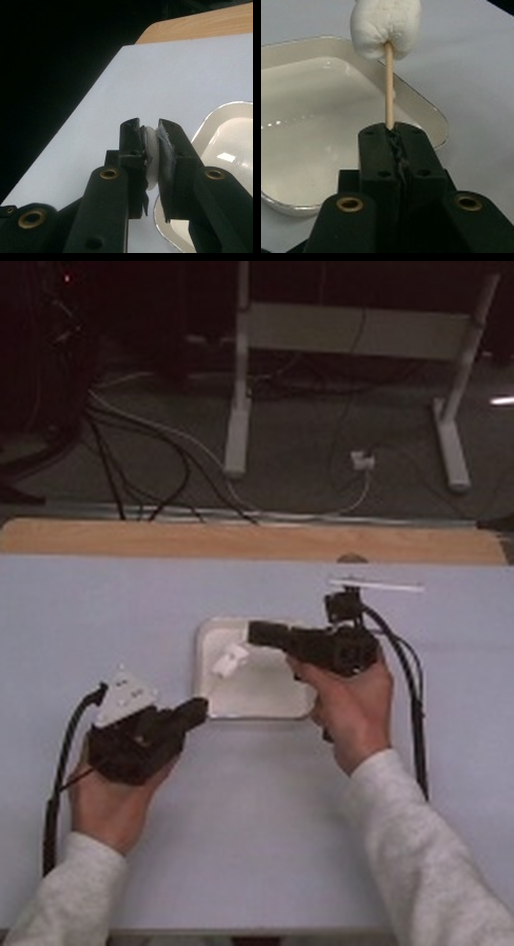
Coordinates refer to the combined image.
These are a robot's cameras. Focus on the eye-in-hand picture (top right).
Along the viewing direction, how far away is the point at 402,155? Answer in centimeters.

9.2

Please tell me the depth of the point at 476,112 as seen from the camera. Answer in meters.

0.305

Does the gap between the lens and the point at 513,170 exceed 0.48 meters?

no

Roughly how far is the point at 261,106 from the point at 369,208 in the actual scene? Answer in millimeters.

190

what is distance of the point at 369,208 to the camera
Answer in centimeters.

7.0

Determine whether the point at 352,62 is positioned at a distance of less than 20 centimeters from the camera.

no

